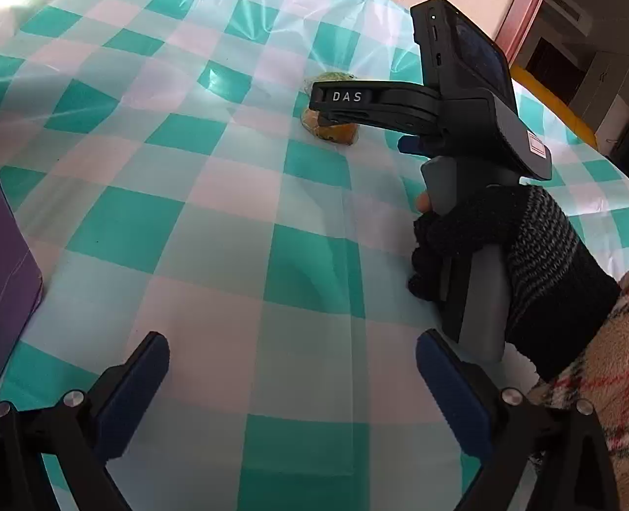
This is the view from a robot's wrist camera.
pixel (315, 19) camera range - 29.4 centimetres
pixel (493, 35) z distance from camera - 49.4 centimetres
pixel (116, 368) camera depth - 7.6 centimetres
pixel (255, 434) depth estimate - 10.5 centimetres
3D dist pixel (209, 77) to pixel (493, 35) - 69.8 centimetres
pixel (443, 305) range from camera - 18.2 centimetres
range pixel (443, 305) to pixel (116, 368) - 18.1 centimetres
